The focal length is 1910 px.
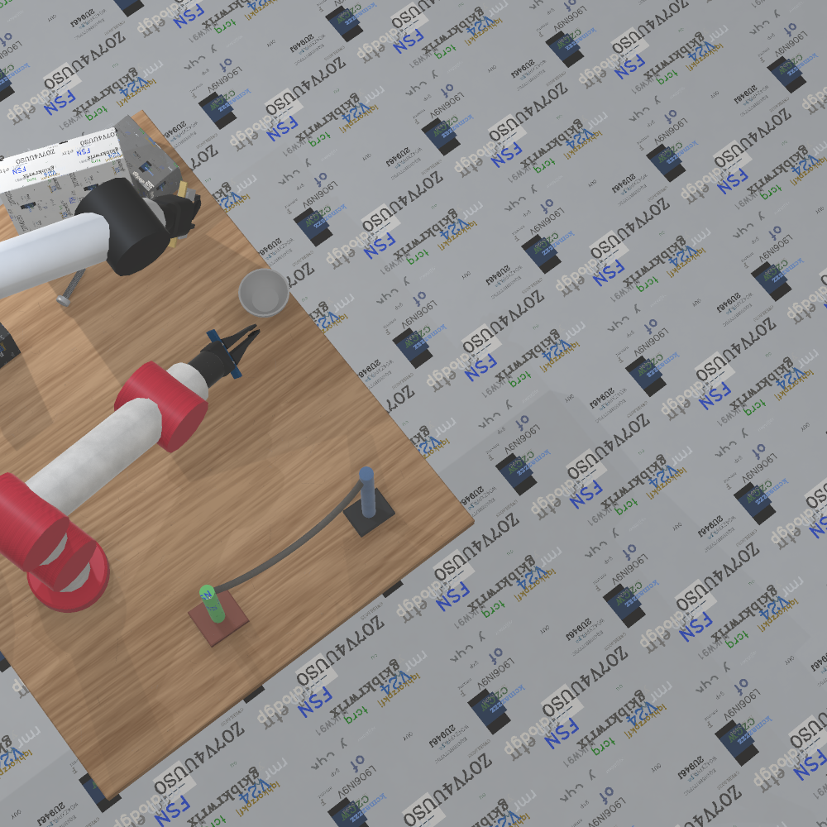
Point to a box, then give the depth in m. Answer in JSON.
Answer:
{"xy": [146, 161], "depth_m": 3.184}

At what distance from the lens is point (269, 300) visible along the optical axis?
3186mm

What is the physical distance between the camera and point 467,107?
4.323 m

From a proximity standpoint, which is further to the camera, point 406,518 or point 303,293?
point 303,293

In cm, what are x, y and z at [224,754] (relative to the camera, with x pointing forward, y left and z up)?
(388.5, 38.4, -69.3)

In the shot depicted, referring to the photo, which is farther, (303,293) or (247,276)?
(303,293)

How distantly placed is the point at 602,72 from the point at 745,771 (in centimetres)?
159.3

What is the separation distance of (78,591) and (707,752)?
1.489 metres

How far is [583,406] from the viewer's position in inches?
161.87

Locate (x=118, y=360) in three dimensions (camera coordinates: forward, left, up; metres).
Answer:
(3.157, 0.487, 0.087)

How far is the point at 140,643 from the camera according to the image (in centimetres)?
301.5

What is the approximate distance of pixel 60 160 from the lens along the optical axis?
298.3 centimetres

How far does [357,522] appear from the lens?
3.061 meters

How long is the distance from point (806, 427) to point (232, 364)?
1.577 metres

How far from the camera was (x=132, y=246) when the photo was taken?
2.663 metres

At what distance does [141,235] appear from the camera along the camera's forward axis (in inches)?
104.83

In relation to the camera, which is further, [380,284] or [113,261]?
[380,284]

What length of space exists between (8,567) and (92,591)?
6.00 inches
